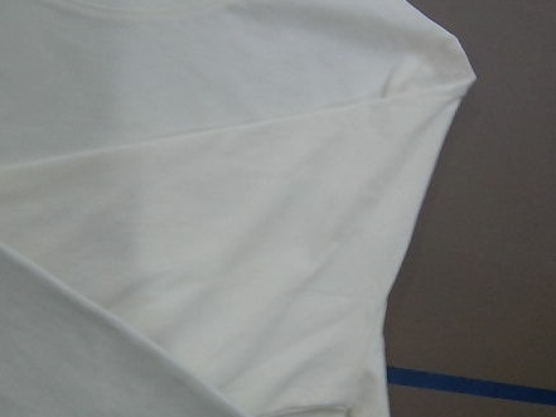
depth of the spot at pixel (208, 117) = 12.3 inches
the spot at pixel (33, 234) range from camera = 10.8 inches
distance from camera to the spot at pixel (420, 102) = 14.0 inches
